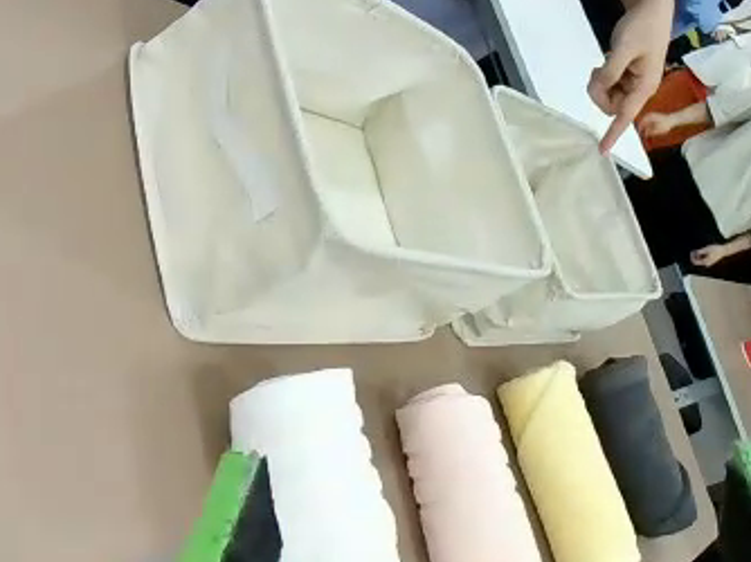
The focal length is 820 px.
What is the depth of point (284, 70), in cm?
43.7
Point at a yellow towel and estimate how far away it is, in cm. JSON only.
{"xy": [558, 448], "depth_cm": 70.7}
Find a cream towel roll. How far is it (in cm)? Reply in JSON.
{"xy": [482, 549], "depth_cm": 54.2}
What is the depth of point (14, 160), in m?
0.405
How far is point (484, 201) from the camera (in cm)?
68.0
